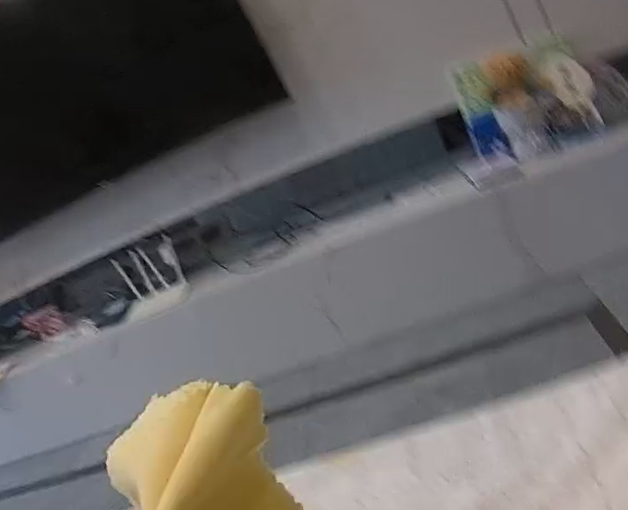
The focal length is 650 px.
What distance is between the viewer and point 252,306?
1783 mm

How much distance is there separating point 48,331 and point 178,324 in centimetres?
60.5

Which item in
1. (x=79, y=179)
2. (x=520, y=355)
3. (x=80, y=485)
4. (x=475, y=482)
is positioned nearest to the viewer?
(x=475, y=482)

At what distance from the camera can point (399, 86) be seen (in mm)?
1843

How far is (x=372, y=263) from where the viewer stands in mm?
1733

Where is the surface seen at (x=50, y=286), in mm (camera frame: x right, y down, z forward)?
(-879, 91, 2071)

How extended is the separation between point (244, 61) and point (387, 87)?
16.15 inches

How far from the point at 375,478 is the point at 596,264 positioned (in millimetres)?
1342

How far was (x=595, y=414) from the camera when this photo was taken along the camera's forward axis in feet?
1.751

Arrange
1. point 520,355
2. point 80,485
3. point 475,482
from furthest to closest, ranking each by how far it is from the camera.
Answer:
1. point 80,485
2. point 520,355
3. point 475,482

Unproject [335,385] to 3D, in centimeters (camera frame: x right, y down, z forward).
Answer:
(5.9, 33.1, 166.5)

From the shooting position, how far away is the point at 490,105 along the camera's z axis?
1.799 meters

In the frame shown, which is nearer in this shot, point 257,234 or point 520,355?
point 520,355

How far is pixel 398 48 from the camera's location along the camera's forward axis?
1.806m

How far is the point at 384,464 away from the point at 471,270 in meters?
1.196

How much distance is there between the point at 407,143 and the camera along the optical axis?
1.900 metres

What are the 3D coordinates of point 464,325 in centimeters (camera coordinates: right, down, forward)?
(39.9, 17.2, 168.8)

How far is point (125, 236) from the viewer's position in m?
2.008

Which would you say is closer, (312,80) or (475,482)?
(475,482)

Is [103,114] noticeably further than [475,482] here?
Yes

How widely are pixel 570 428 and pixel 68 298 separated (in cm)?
186.8

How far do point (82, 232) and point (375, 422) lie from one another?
1141 mm

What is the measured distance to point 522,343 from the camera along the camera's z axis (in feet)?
4.911
